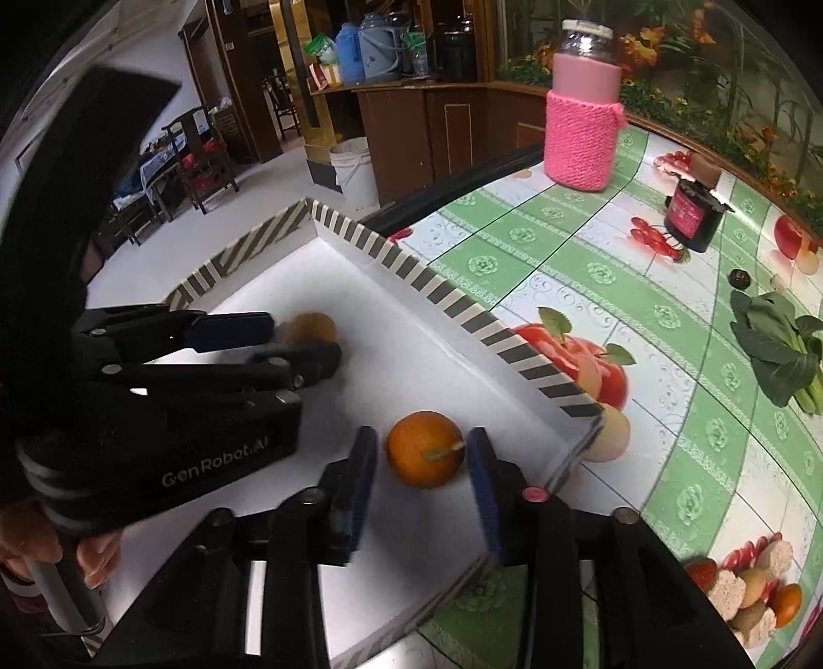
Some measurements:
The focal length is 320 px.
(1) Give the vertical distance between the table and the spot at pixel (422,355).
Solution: Roughly 0.0 inches.
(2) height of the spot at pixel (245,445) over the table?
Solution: Roughly 2.8 inches.
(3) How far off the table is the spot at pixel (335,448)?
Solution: Roughly 0.0 inches.
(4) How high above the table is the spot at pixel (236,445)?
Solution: Roughly 2.9 inches.
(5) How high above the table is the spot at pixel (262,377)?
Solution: Roughly 2.2 inches.
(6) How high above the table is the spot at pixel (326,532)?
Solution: Roughly 2.4 inches.
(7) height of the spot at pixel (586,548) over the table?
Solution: Roughly 2.3 inches.
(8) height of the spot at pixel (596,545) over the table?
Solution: Roughly 2.3 inches.
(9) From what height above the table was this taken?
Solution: Roughly 5.5 inches.
